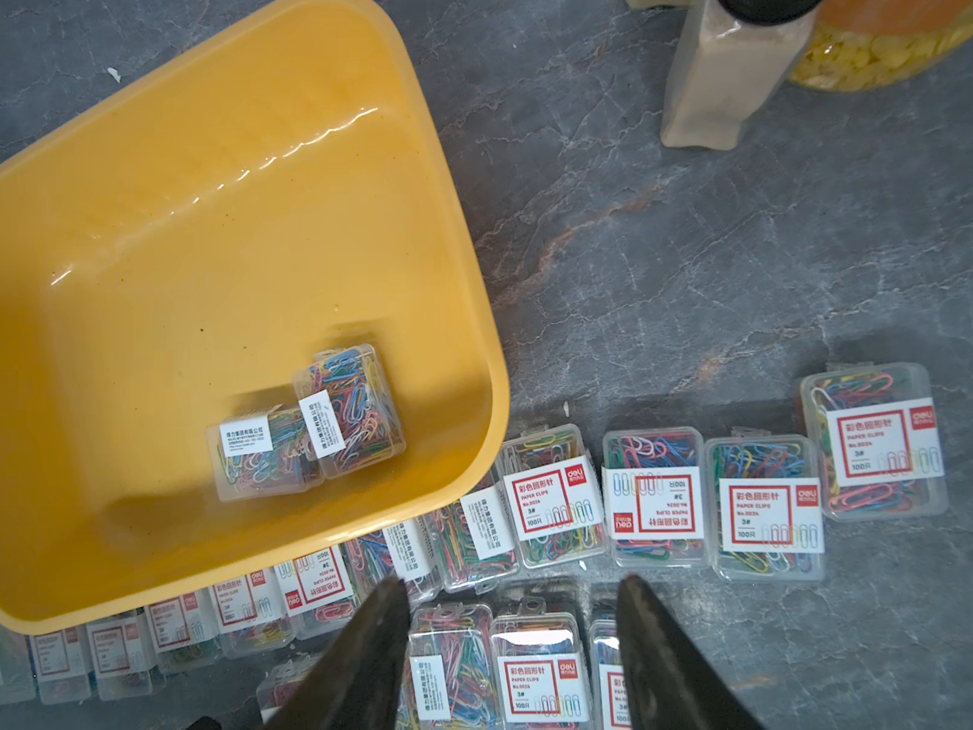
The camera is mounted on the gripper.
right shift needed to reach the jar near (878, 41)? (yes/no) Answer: yes
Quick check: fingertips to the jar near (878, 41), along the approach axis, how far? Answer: 16 centimeters
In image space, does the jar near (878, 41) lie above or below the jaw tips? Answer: above
